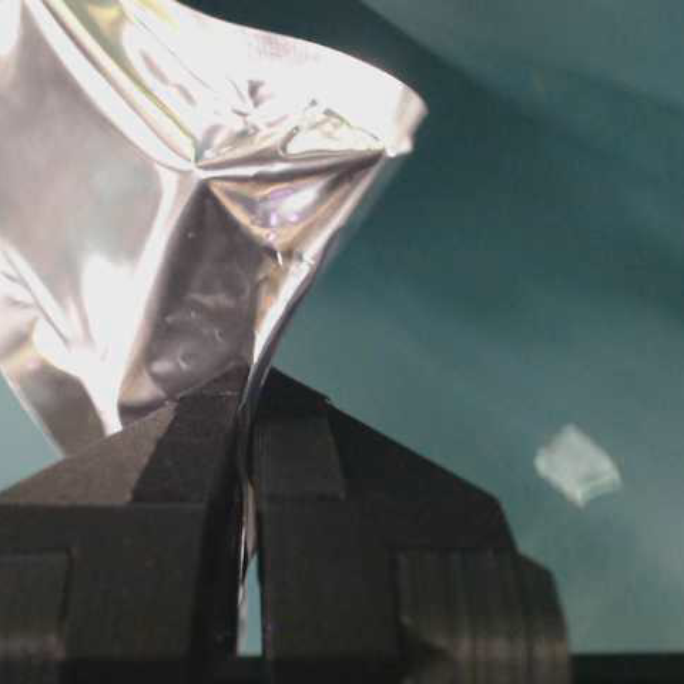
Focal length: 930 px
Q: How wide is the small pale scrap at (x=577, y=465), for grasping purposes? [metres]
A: 0.015 m
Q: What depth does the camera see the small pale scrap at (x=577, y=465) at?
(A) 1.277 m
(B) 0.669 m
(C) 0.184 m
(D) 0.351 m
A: (C) 0.184 m
